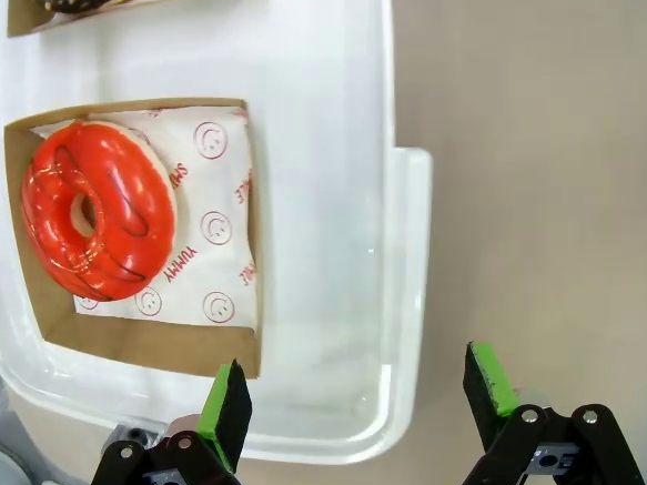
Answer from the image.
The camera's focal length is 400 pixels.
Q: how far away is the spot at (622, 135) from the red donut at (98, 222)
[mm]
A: My estimate is 274 mm.
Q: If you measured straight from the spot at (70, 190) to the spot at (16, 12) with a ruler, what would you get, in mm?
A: Straight line: 107 mm.
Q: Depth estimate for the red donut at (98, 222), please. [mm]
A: It's roughly 167 mm from the lens.
